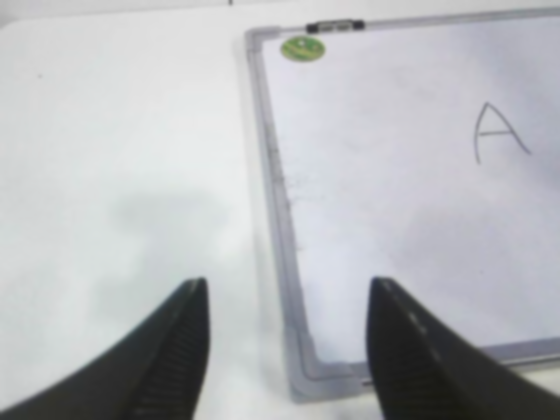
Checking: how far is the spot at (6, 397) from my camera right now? 28.6 centimeters.
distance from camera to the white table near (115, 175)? 40.9 centimeters.
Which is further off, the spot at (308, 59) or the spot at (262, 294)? The spot at (308, 59).
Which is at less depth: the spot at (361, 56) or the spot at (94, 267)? The spot at (94, 267).
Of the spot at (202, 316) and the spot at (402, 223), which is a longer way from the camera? The spot at (402, 223).
